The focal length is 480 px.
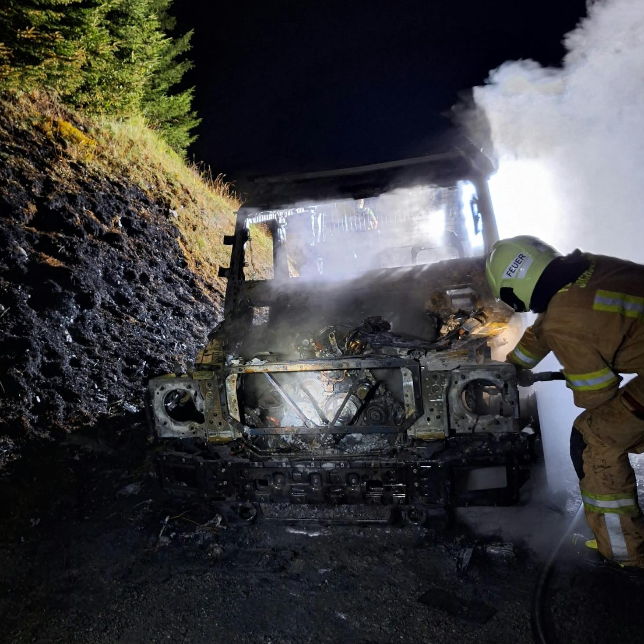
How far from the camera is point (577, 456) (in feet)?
9.68

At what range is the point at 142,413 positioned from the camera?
209 inches

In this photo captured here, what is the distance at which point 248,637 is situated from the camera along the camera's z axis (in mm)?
2250

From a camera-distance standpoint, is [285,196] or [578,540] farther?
[285,196]

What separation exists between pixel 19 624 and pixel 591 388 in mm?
3148

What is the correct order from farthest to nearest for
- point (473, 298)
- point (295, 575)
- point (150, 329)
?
point (150, 329)
point (473, 298)
point (295, 575)

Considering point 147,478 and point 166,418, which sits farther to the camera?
point 147,478

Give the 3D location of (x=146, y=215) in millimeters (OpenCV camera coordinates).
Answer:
(-3114, -1892, 8549)

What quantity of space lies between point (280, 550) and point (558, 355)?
201cm

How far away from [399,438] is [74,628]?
1.99 meters

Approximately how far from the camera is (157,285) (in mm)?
7563

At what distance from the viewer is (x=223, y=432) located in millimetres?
3155

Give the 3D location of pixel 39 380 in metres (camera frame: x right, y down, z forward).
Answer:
(-2.90, 0.60, 4.93)

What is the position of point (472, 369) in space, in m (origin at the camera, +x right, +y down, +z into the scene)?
(0.88, 0.28, 2.82)

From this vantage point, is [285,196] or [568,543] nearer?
[568,543]

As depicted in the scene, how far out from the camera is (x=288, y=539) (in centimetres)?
313

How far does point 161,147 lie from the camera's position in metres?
10.4

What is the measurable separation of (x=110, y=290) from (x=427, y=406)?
209 inches

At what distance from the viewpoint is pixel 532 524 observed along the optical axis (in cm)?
310

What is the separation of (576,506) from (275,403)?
2209mm

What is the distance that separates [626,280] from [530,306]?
462mm

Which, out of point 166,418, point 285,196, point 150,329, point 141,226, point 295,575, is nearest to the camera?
point 295,575

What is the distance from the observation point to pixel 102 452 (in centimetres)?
449
